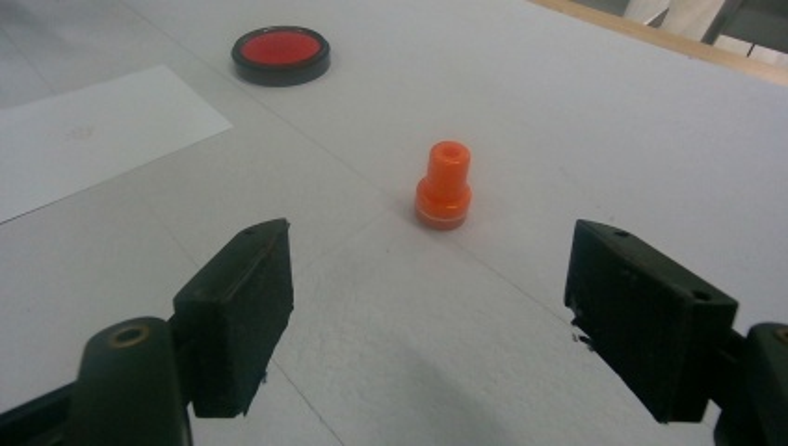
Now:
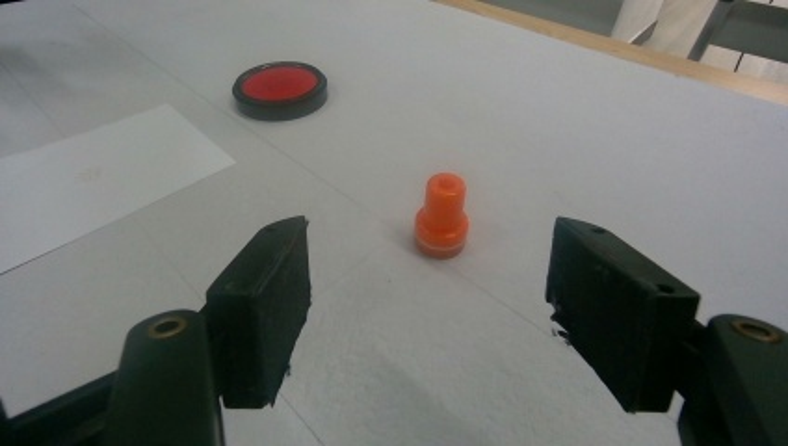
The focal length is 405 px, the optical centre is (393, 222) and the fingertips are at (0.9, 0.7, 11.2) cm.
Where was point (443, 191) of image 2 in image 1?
[446, 159]
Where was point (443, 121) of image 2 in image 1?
[448, 92]
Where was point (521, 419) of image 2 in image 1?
[517, 392]
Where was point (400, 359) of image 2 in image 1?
[396, 329]
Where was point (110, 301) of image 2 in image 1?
[100, 261]
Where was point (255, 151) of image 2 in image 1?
[253, 116]
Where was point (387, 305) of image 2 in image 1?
[384, 275]
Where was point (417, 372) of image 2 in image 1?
[413, 342]
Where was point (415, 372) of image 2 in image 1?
[411, 342]
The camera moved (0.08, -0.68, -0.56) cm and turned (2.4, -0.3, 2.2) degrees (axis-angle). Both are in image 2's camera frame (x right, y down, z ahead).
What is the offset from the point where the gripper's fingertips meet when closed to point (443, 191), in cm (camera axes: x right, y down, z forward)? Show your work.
Match in image 1: (446, 159)
Lens distortion: small
With the camera's turn undone = (446, 159) rotated by (-2.4, 0.3, -2.2) degrees = (446, 174)
Shift in y = 174 - 191 = -17 px
Pixels from centre = 174 - 222 = -48 px
Depth = (focal length * move down - pixels from centre * move ahead) / shift = (405 * (-0.68) - (-48) * (-0.56)) / (-17) = (-275.4 - 26.88) / (-17) = -302.28 / (-17) = 17.8 cm
Right of the camera = (x - centre x) * depth / focal length = (443 - 393) * 17.8 / 405 = 2.2 cm
Down from the camera = (y - centre y) * depth / focal length = (191 - 222) * 17.8 / 405 = -1.4 cm
Offset = (right, down, depth) - fingertips = (2.2, -1.4, 17.8) - (0.9, 0.7, 11.2) = (1.3, -2.1, 6.6) cm
Between the fingers? no
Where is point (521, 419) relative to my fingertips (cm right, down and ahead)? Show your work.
Match in image 1: (517, 392)
Lens distortion: small
With the camera's turn undone = (517, 392) rotated by (-2.4, 0.3, -2.2) degrees = (529, 408)
Shift in y = 408 - 419 = -11 px
Pixels from centre = 408 - 222 = 186 px
Depth = (focal length * move down - pixels from centre * move ahead) / shift = (405 * (-0.68) - 186 * (-0.56)) / (-11) = (-275.4 - (-104.16)) / (-11) = -171.24 / (-11) = 15.6 cm
Right of the camera = (x - centre x) * depth / focal length = (521 - 393) * 15.6 / 405 = 4.9 cm
Down from the camera = (y - centre y) * depth / focal length = (419 - 222) * 15.6 / 405 = 7.6 cm
Offset = (right, down, depth) - fingertips = (4.9, 7.6, 15.6) - (0.9, 0.7, 11.2) = (4.0, 6.9, 4.4) cm
Between the fingers? no
